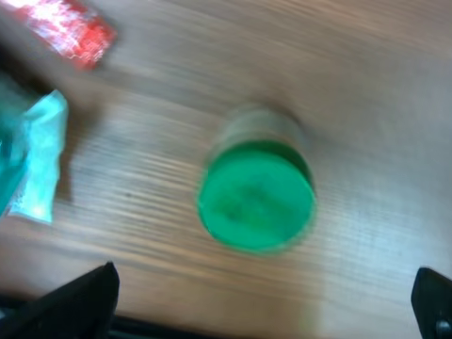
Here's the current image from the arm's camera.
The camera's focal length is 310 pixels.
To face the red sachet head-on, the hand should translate 13 cm to the left and 7 cm up.
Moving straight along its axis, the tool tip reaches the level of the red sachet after 14 cm.
